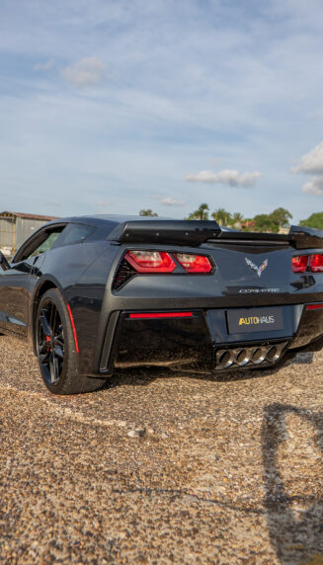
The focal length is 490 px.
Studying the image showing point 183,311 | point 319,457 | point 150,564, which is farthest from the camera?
point 183,311

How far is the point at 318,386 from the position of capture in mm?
3682

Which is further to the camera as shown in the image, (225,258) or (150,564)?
(225,258)

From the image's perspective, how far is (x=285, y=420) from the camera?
293 cm

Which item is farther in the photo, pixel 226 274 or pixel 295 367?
pixel 295 367

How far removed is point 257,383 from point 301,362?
3.26 ft

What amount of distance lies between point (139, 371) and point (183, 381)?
0.36 m

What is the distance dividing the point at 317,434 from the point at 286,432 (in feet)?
0.54

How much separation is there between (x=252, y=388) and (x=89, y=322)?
1462 millimetres

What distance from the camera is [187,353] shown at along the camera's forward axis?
2.90m

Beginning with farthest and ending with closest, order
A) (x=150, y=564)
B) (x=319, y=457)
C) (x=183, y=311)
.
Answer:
(x=183, y=311)
(x=319, y=457)
(x=150, y=564)

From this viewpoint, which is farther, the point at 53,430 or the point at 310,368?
the point at 310,368

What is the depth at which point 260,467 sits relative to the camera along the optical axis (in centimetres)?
233

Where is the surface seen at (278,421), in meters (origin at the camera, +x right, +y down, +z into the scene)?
(0.69, 0.83, 2.92)

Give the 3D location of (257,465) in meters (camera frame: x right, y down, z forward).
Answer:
(0.46, 0.88, 2.35)

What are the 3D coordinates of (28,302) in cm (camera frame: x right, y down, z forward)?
(-109, 17, 402)

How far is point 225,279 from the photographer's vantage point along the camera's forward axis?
2.97m

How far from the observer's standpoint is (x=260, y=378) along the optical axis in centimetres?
397

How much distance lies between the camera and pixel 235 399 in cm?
339

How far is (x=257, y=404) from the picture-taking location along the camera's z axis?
3.27m

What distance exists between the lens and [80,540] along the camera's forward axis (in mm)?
1708

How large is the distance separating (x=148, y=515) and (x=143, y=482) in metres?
0.27

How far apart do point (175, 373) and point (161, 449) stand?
1430 millimetres
